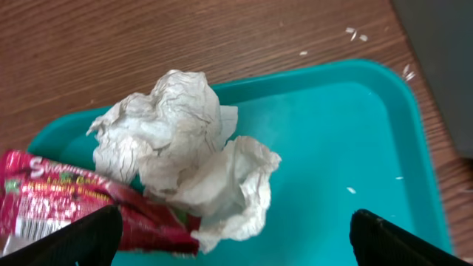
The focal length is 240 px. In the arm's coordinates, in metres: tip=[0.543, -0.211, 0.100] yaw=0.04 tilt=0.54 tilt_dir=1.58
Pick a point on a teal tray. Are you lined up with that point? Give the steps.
Teal tray: pixel (330, 113)
Going straight down, the gripper lands at: (233, 196)
Offset right in the image ≈ 0.079 m
Offset up in the image ≈ 0.060 m
Image right, in the arm's axes = (cos(yaw), sin(yaw)) = (cos(0.04), sin(0.04)) = (0.999, 0.040)
Image up, in the arm's axes = (-sin(yaw), cos(yaw)) = (-0.040, 0.999)
Move = offset right · image right + offset up · image up = 0.079 · (0.999, 0.040) + 0.060 · (-0.040, 0.999) = (0.077, 0.063) m
Goal = tip + move = (0.543, -0.211) + (0.077, 0.063) = (0.620, -0.148) m
Distance to move = √(0.077² + 0.063²) = 0.099 m
Lined up (within 0.02 m)? 0.099 ≥ 0.02, so no
